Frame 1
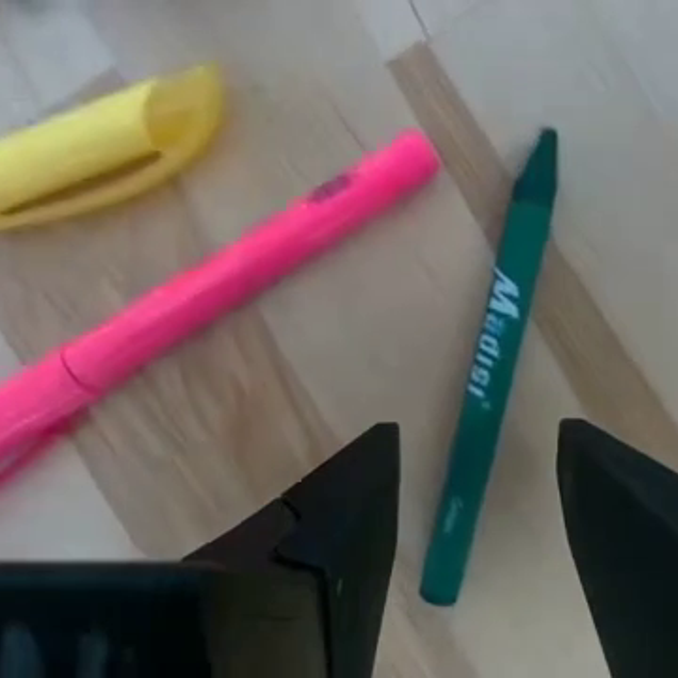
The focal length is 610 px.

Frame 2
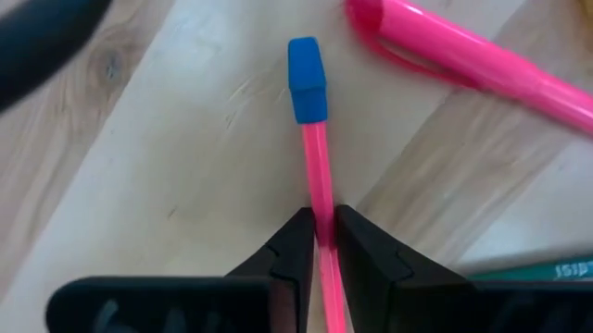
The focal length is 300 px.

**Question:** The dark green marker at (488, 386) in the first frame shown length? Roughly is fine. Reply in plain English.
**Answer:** About 0.09 metres.

